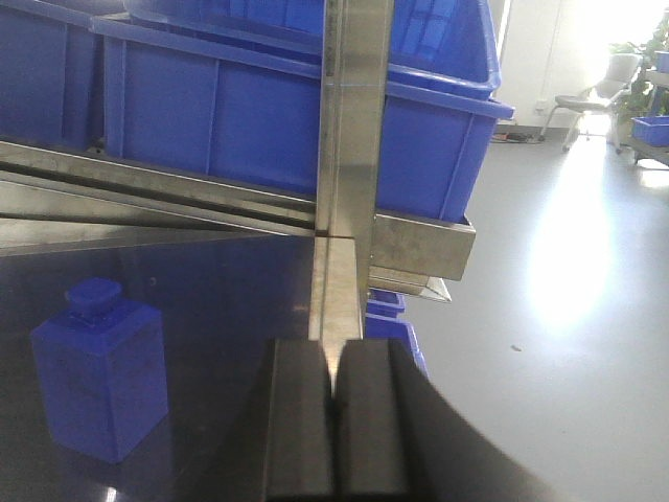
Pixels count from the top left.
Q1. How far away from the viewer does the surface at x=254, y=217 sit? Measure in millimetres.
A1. approx. 602 mm

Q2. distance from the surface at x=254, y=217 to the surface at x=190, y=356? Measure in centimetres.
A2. approx. 27.0 cm

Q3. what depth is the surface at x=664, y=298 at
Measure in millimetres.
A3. approx. 1834 mm

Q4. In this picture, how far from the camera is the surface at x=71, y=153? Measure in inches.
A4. approx. 23.0 in

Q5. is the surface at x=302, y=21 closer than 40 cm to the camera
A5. no

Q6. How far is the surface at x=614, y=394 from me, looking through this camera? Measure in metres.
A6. approx. 1.356 m

